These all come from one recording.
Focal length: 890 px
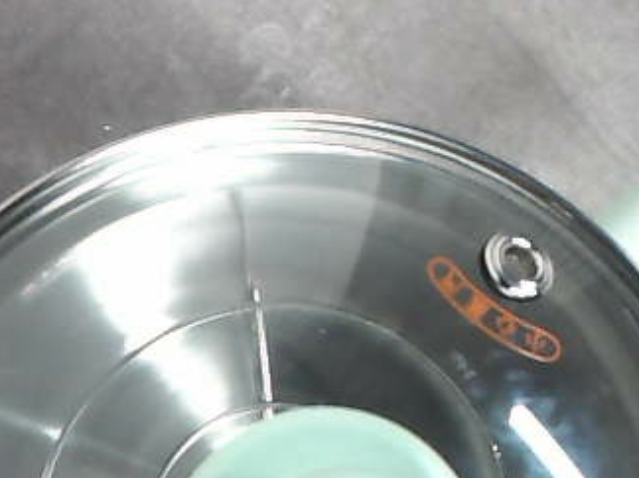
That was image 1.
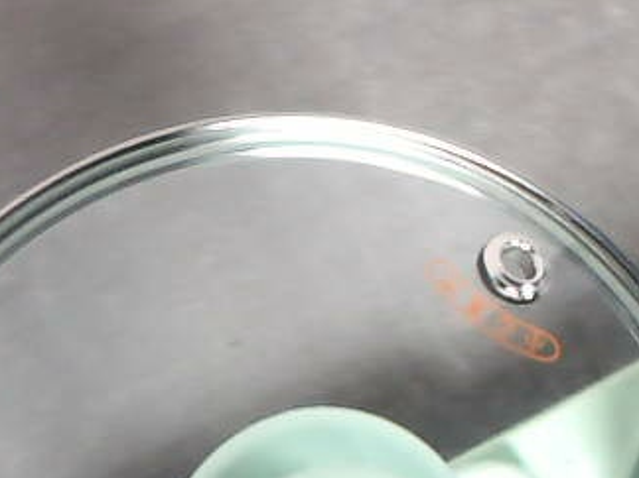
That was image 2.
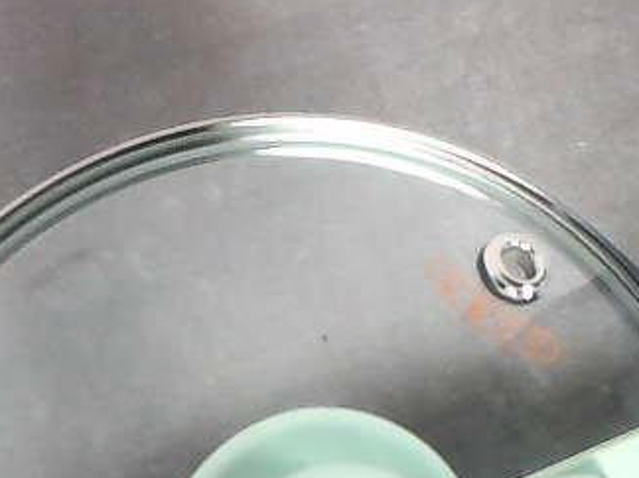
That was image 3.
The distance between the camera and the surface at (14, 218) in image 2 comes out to 15 cm.
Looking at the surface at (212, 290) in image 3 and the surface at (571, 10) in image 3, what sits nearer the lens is the surface at (212, 290) in image 3.
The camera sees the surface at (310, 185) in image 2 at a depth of 41 cm.
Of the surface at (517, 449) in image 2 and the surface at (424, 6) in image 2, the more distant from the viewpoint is the surface at (424, 6) in image 2.
